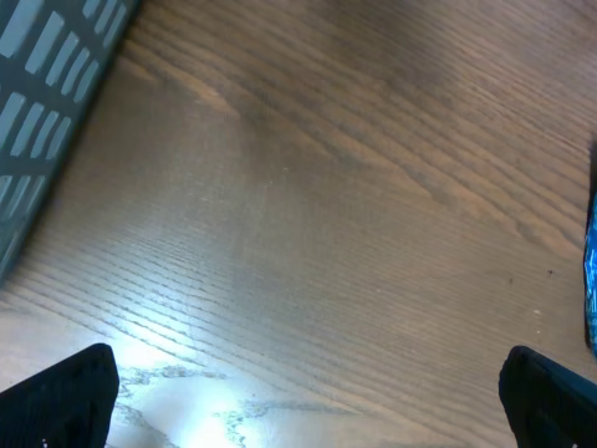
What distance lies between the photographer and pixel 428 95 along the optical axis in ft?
1.03

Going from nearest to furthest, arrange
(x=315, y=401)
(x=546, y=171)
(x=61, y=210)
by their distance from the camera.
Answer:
1. (x=61, y=210)
2. (x=315, y=401)
3. (x=546, y=171)

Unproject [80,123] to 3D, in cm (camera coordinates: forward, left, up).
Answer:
(27.2, 14.6, 6.7)

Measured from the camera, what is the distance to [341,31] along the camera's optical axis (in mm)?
300

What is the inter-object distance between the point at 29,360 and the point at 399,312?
27.0 centimetres

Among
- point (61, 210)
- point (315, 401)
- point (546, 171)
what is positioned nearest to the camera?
point (61, 210)

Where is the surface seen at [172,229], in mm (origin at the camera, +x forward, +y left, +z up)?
(287, 89, -4)

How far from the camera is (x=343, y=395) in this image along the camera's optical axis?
0.32m

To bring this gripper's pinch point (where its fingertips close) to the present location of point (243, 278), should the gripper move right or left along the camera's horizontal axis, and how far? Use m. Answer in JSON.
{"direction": "left", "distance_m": 0.042}

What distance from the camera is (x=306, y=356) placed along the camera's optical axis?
31.1 centimetres

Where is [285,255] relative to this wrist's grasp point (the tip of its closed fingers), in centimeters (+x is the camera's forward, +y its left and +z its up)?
(20.8, 1.1, 1.0)

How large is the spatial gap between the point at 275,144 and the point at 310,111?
0.04m

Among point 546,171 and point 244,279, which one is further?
point 546,171

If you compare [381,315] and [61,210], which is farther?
[381,315]

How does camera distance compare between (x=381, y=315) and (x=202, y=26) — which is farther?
(x=381, y=315)

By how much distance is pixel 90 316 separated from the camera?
28.1 centimetres

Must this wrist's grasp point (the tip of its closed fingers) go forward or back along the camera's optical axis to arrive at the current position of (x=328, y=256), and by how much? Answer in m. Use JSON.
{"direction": "forward", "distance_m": 0.214}

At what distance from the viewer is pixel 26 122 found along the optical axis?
0.20 metres

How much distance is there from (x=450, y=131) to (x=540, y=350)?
208mm

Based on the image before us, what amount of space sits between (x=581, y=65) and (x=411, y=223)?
0.20 metres

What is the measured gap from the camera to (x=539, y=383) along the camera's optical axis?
80 mm

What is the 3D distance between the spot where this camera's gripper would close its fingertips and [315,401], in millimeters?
243

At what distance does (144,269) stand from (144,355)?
2.44 inches

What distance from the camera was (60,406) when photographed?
0.258 ft

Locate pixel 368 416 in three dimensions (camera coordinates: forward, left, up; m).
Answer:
(0.323, -0.057, -0.155)

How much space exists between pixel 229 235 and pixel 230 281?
0.03 m

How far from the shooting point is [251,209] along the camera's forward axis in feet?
0.97
